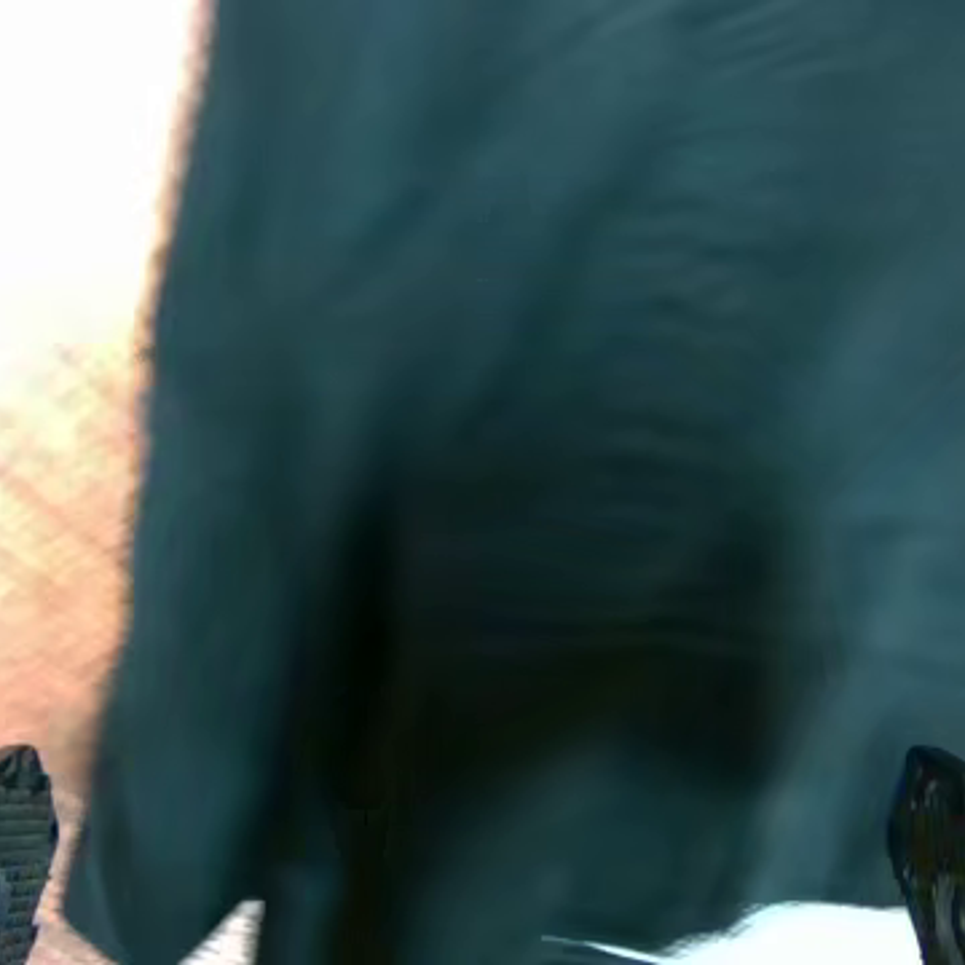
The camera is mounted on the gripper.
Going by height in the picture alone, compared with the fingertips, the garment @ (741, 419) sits higher.
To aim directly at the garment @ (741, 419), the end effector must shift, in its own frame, up.
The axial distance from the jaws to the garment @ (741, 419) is 4.6 cm.
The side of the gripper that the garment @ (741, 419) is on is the right.
